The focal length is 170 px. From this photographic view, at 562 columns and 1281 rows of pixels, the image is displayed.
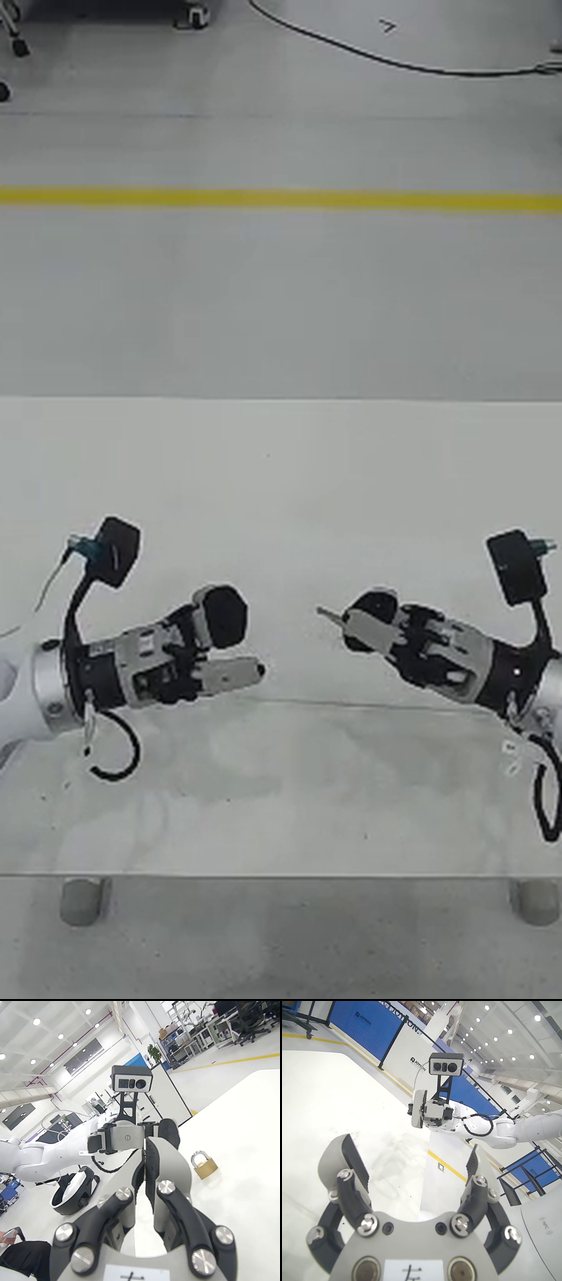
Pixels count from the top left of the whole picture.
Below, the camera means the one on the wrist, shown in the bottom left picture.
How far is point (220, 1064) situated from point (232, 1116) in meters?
4.123

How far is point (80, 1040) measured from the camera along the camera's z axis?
6221 mm

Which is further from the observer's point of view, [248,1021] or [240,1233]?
[248,1021]

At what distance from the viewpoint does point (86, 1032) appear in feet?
20.317

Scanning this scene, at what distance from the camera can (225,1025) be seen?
14.608 ft

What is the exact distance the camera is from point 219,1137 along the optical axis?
1.408 ft

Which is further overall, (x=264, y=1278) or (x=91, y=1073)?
(x=91, y=1073)

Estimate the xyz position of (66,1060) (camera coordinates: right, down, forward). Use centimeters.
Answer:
(-274.4, -307.2, 628.2)

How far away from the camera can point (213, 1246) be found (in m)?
0.071

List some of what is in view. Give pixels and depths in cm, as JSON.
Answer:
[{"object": "padlock", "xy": [203, 1165], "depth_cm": 34.6}]

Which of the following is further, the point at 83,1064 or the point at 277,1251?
the point at 83,1064

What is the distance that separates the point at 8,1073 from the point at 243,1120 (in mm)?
6931

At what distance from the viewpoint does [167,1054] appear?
19.108ft

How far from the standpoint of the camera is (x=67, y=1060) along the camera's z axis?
6.282m

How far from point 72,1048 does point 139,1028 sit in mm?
2583

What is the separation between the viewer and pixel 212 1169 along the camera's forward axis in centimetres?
34.9

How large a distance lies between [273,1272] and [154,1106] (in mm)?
1839

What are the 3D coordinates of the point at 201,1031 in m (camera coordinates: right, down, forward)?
(1.934, -3.422, 5.175)
